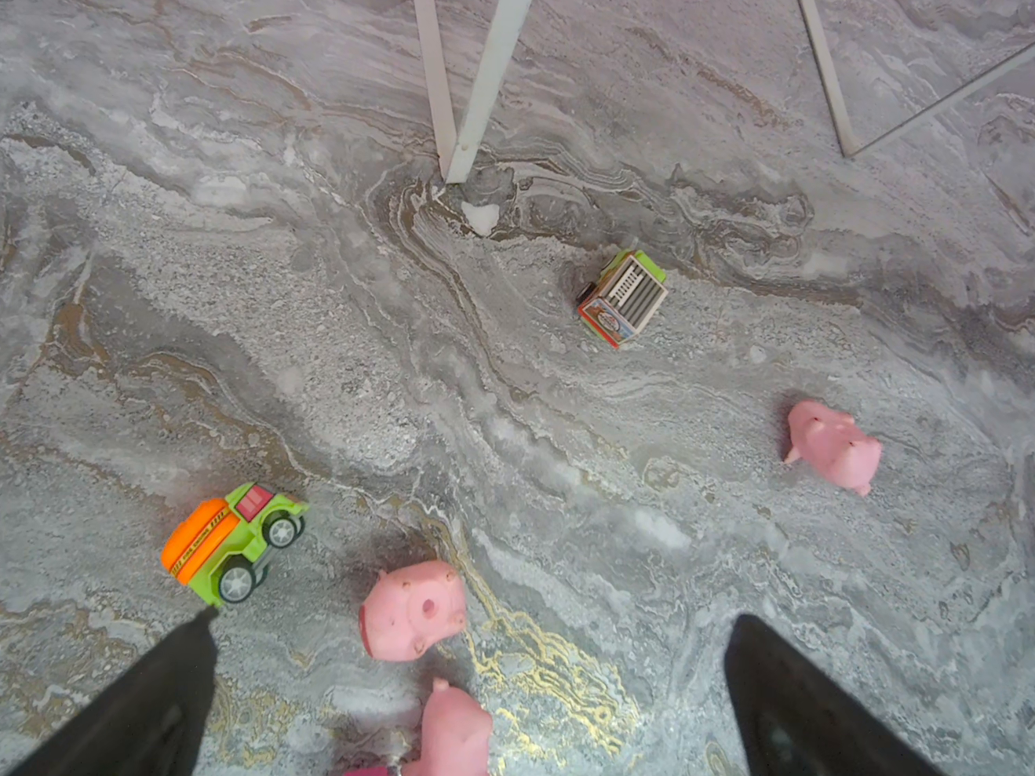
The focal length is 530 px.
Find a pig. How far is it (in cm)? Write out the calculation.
Position in the image: (840, 452)
Edges: (820, 474), (846, 414)
Apparent size = sqrt((846 - 820)^2 + (474 - 414)^2) = 65 px
True size ≈ 3.4 cm
Depth = focal length * true size / apparent size = 530 * 3.4 / 65 = 27.7 cm
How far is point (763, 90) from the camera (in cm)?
35.5
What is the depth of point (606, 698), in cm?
24.9
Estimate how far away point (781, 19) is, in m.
0.37
